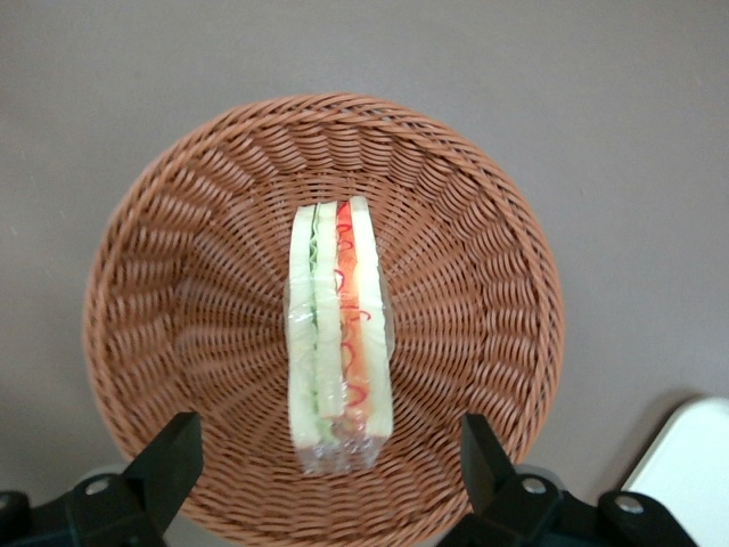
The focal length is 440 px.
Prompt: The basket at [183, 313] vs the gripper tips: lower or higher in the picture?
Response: higher

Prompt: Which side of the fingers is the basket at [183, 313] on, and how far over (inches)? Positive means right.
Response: -4.5

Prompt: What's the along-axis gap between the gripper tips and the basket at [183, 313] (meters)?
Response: 0.147

